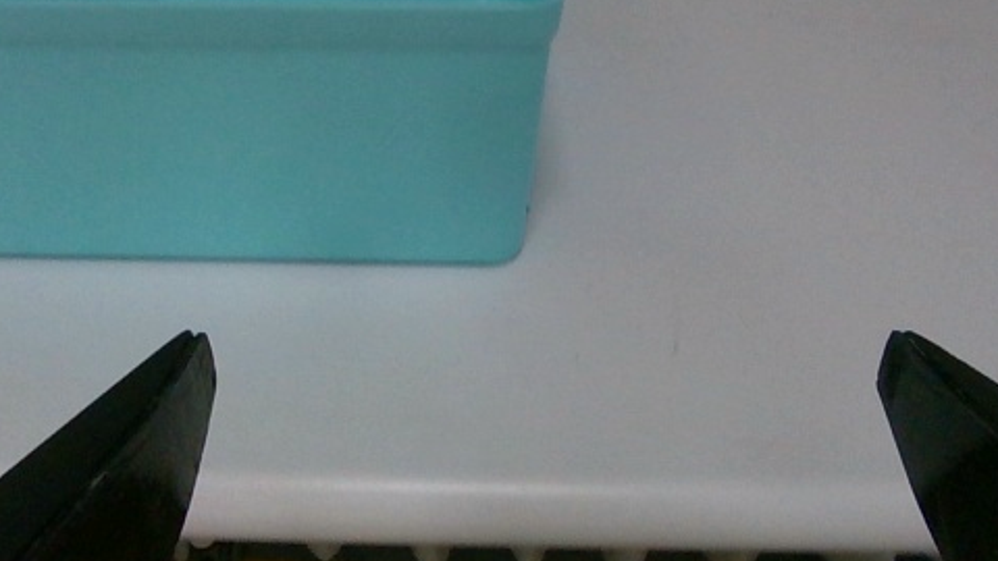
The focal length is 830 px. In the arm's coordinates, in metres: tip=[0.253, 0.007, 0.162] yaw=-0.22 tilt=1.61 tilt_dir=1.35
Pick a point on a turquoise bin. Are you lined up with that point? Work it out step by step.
Turquoise bin: pixel (211, 129)
Spot straight below the gripper: below the image
Offset right in the image: about -0.091 m
Offset up in the image: about 0.178 m
Image right, in the arm's axes = (cos(yaw), sin(yaw)) = (cos(-0.22), sin(-0.22)) = (0.976, -0.218)
Image up, in the arm's axes = (-sin(yaw), cos(yaw)) = (0.218, 0.976)
Move = offset right * image right + offset up * image up = -0.091 * (0.976, -0.218) + 0.178 * (0.218, 0.976) = (-0.050, 0.194) m
Target = tip + move = (0.253, 0.007) + (-0.050, 0.194) = (0.203, 0.201) m
Length of the move = sqrt((-0.050)^2 + 0.194^2) = 0.200 m
Lined up (within 0.02 m)? 0.200 >= 0.02, so no
